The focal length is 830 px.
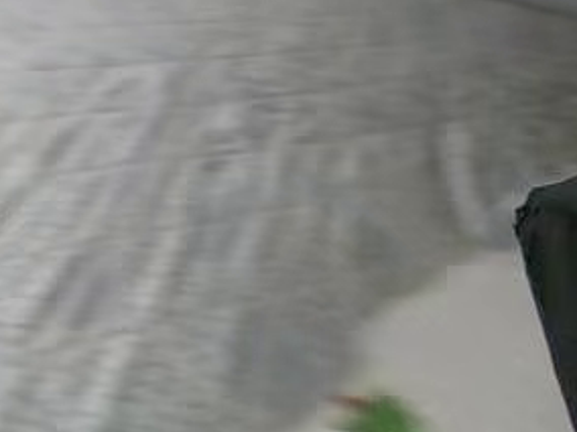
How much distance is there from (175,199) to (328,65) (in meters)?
0.39

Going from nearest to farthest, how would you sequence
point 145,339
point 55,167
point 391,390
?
point 391,390 → point 145,339 → point 55,167

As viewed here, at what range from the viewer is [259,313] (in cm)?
66.6

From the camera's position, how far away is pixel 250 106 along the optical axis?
928mm

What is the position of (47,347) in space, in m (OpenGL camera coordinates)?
(-0.169, -0.093, -0.576)

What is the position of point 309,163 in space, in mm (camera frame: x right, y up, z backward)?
(20, 54, -866)

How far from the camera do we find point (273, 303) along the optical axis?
2.238ft

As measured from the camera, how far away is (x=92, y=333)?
598mm

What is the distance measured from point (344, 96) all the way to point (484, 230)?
24.9cm

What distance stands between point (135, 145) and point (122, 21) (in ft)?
0.91

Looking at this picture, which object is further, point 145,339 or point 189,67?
point 189,67

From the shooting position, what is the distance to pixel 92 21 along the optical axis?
1.00 m

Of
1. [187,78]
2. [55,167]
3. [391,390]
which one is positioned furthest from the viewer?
[187,78]

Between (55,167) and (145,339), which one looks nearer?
(145,339)

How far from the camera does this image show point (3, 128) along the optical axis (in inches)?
30.30

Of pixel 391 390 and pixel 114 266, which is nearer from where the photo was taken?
pixel 391 390

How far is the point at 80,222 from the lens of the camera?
691 mm

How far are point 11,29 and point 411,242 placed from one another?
0.51 metres

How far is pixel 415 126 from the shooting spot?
98.8cm

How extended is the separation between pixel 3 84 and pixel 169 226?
0.864 ft

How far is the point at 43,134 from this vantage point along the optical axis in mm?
778

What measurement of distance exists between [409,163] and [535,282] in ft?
2.69

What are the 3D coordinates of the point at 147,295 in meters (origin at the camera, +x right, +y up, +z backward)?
(-0.111, -0.062, -0.646)
